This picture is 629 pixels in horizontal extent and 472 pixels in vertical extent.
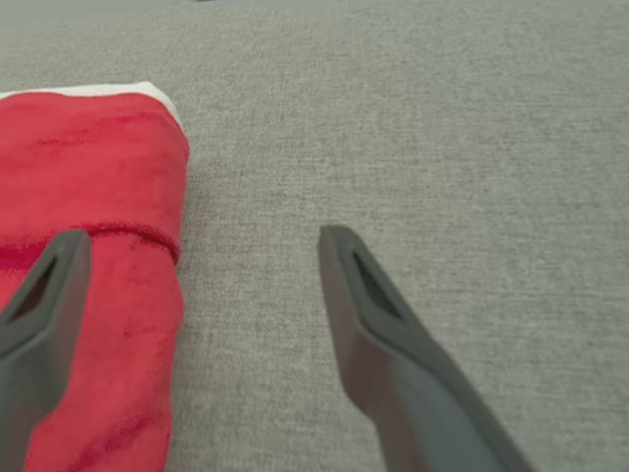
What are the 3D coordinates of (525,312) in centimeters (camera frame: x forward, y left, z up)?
(15.8, -5.1, -1.9)

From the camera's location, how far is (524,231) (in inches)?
6.91

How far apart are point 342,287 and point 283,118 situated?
5.29 inches

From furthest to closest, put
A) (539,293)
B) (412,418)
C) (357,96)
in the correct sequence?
(357,96), (539,293), (412,418)

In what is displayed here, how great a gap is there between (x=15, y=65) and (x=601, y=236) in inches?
10.50

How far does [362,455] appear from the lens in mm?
133

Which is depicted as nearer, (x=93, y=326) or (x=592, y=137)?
(x=93, y=326)

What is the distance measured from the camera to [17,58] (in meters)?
0.28

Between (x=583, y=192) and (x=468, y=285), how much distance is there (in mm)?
51

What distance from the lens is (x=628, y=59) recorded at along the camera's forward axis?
238 millimetres

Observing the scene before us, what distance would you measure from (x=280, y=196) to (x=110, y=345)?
8.1cm

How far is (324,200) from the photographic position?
0.19 meters

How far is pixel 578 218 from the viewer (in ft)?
0.59

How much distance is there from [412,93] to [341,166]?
51 mm

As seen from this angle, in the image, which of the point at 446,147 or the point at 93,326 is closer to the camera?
the point at 93,326

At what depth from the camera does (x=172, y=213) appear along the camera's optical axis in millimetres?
155

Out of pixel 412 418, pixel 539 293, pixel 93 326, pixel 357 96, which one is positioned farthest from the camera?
pixel 357 96

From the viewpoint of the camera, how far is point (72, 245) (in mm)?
97

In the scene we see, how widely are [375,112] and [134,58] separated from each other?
12.7 centimetres

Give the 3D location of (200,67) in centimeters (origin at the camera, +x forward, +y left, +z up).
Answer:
(25.3, 5.1, 7.7)

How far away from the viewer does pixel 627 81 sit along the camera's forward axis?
0.23 metres

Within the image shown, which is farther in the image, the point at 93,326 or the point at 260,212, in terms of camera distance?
the point at 260,212

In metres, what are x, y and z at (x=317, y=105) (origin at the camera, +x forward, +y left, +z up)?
(0.223, -0.001, 0.050)
